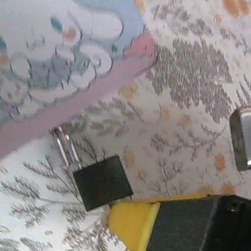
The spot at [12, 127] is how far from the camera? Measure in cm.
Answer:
16.4 cm
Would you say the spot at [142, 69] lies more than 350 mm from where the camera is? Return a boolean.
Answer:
False
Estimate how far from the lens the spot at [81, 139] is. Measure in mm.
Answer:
269 mm
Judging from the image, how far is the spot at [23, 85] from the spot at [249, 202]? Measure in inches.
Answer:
5.4 in
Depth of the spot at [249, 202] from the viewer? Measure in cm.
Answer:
18.0 cm
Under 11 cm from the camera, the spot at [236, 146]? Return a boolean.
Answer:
False
